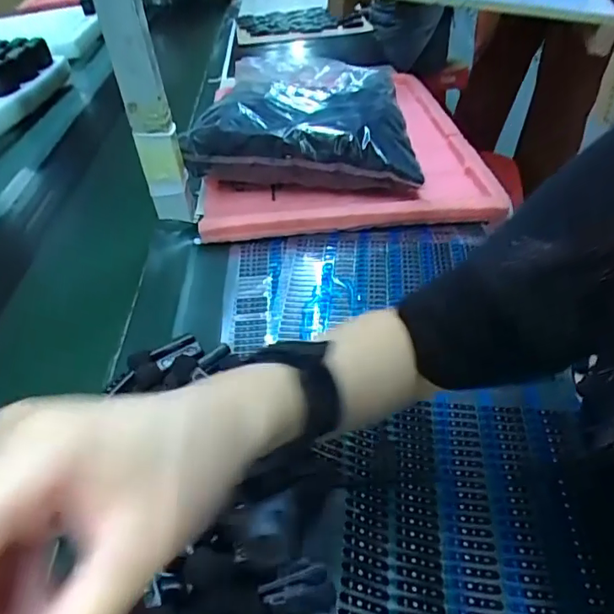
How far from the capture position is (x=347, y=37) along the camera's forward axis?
127.0 centimetres

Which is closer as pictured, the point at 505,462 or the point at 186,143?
the point at 505,462

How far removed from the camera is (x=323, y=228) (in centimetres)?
63.2

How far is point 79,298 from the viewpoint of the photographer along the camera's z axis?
939 mm

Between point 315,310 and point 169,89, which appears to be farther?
point 169,89

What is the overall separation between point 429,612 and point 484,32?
133.0 cm

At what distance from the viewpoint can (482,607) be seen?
0.32m

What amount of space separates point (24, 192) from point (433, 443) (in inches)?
44.74

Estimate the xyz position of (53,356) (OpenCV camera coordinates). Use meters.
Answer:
(-0.482, 0.094, 0.988)

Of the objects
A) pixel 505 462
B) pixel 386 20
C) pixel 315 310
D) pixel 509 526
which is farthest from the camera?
pixel 386 20

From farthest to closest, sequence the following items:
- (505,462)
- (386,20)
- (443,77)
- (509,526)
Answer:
1. (443,77)
2. (386,20)
3. (505,462)
4. (509,526)

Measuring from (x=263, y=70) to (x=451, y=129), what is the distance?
30.7 cm

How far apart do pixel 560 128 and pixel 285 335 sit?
127.4cm

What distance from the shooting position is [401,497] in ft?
1.21

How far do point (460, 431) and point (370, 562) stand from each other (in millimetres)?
138

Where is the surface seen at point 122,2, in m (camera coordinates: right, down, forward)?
(-0.181, -0.298, 0.509)

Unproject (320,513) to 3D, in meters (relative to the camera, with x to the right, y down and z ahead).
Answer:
(0.009, 0.134, 0.337)

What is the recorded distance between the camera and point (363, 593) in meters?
0.31

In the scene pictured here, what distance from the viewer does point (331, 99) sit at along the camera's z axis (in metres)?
0.64

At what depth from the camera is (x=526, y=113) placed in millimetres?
1461

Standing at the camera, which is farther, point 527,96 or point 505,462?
point 527,96

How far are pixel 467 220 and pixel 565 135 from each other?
1.02m

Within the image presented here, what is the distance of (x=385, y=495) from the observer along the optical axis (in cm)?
36.8
